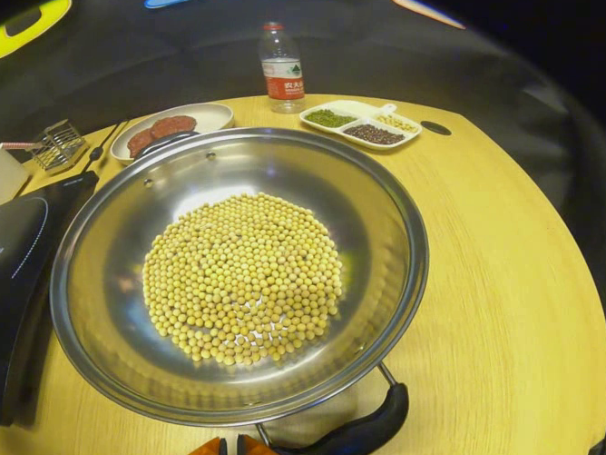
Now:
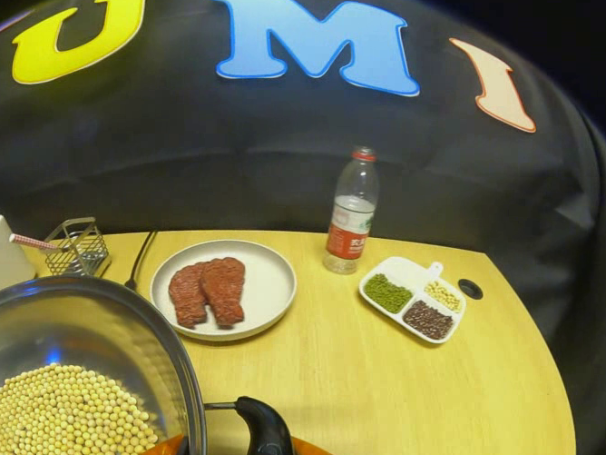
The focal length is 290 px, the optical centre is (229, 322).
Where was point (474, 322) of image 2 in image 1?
[437, 147]
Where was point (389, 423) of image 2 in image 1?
hidden
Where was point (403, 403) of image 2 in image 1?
hidden
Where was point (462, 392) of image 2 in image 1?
[419, 189]
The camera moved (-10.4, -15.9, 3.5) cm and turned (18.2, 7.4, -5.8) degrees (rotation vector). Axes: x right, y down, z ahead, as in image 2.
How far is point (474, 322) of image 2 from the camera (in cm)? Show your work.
Same point in image 1: (437, 147)
Lens distortion: too large to triangulate
Depth by eye ≈ 34.1 cm
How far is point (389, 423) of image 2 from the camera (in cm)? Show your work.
Same point in image 1: hidden, so can't triangulate
Depth by eye ≈ 26.4 cm
